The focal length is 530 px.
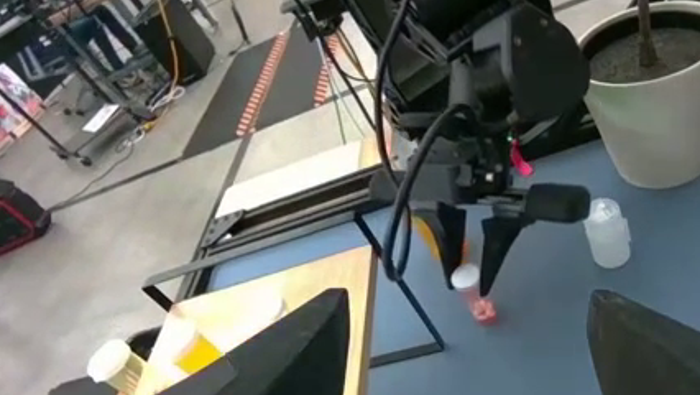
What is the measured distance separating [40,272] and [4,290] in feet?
0.856

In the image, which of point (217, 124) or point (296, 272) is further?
point (217, 124)

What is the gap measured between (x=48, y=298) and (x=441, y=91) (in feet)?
9.499

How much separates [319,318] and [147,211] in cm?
317.6

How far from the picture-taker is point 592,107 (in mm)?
466

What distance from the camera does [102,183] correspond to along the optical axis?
3.700 meters

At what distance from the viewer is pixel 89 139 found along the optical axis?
4075 millimetres

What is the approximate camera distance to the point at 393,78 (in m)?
0.565

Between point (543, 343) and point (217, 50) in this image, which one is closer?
point (543, 343)

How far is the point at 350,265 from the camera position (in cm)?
40.2

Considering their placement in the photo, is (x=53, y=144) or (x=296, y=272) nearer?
(x=296, y=272)

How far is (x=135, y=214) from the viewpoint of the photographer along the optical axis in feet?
10.252

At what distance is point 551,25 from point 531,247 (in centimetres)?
23.9

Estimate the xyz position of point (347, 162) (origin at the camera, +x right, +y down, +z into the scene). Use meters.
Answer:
(-0.001, -0.051, 0.790)

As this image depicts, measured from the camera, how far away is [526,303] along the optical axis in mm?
472

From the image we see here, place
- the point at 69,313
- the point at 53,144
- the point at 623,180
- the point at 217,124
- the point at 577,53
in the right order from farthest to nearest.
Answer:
1. the point at 53,144
2. the point at 217,124
3. the point at 69,313
4. the point at 623,180
5. the point at 577,53

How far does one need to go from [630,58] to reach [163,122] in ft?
12.814

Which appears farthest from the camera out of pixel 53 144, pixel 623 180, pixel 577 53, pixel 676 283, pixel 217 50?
pixel 217 50

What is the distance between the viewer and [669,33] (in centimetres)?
46.0

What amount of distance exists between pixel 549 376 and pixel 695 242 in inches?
6.94

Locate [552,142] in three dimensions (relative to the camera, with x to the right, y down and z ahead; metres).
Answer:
(0.236, -0.064, 0.596)

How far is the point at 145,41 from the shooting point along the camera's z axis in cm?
415.4

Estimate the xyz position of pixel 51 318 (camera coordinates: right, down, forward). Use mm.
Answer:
(-1415, 583, 2726)
